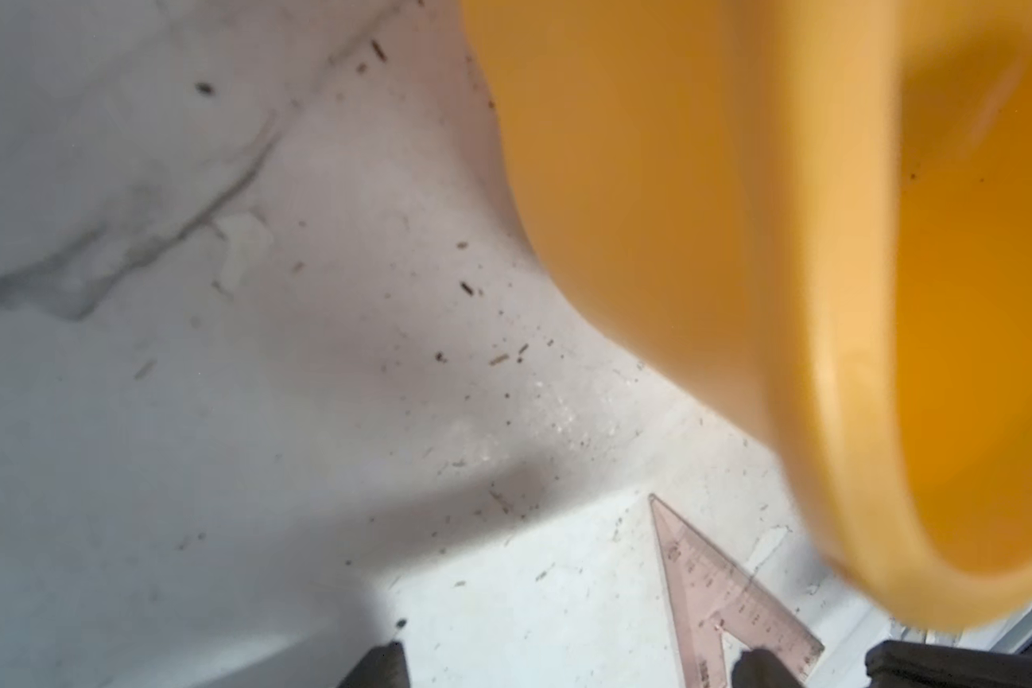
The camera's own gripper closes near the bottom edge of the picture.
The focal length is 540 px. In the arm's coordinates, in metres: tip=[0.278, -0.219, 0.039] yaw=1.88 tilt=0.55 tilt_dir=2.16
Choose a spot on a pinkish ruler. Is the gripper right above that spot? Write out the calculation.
Pinkish ruler: pixel (725, 612)
Spot straight below the gripper: (523, 597)
Offset right in the picture ~ 0.062 m
Offset up in the picture ~ -0.031 m
Picture right, in the arm's axes = (cos(yaw), sin(yaw)) = (cos(1.88), sin(1.88)) = (-0.304, 0.953)
Picture up, in the arm's axes = (-sin(yaw), cos(yaw)) = (-0.953, -0.304)
Move = offset right * picture right + offset up * picture up = 0.062 * (-0.304, 0.953) + (-0.031) * (-0.953, -0.304) = (0.011, 0.069) m
Goal = tip + move = (0.278, -0.219) + (0.011, 0.069) = (0.289, -0.150) m
Distance to move = sqrt(0.011**2 + 0.069**2) = 0.070 m
Lined up (within 0.02 m)? 0.070 >= 0.02, so no
